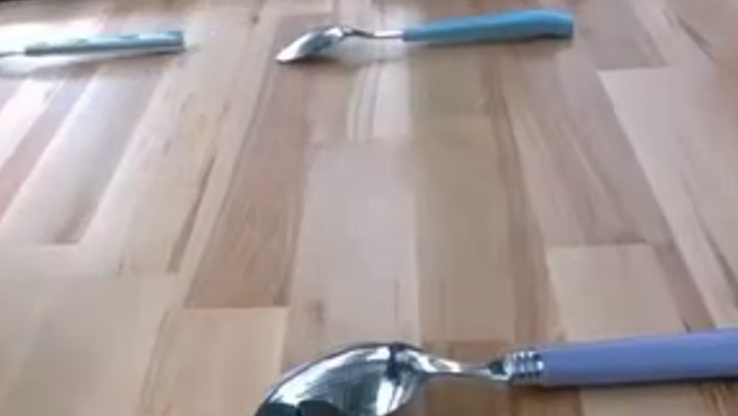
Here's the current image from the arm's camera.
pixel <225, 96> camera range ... 43.8 centimetres
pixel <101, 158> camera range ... 38.9 centimetres
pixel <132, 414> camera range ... 24.5 centimetres
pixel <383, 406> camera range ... 24.0 centimetres
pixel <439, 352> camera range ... 26.6 centimetres
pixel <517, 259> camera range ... 30.5 centimetres
